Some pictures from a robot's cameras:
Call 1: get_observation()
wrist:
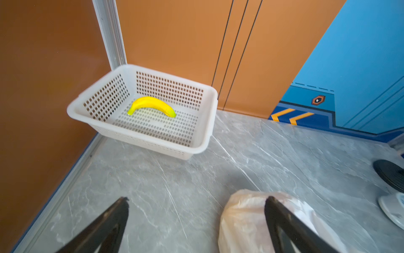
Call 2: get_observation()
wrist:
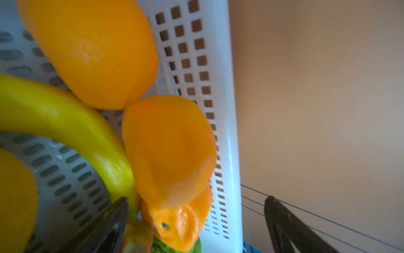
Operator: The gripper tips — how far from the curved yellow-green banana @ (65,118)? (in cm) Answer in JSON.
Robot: {"result_cm": 9.7}
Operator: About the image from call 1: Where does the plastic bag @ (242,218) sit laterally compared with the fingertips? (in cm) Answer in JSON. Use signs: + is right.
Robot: {"right_cm": 8.4}
